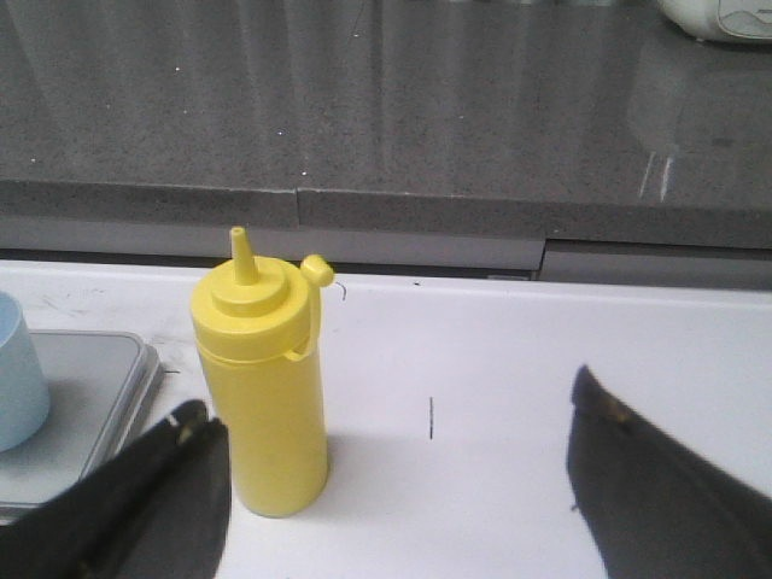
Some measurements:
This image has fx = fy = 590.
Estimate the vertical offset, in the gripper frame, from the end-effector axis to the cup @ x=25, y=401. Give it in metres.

The gripper should go 0.126 metres down.

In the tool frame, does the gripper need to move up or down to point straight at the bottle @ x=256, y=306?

The gripper should go down.

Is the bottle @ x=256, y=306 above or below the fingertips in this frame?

The bottle @ x=256, y=306 appears above the fingertips in the frame.

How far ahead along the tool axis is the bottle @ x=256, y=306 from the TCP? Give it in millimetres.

Around 160 millimetres forward.

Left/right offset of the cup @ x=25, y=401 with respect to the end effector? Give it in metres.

Should be 0.218 metres left.

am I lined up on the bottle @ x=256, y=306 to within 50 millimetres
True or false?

false

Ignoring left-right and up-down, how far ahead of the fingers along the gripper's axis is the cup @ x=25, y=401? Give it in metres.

Looks like 0.211 metres.

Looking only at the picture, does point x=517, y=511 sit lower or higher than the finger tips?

Point x=517, y=511 is lower in the picture.

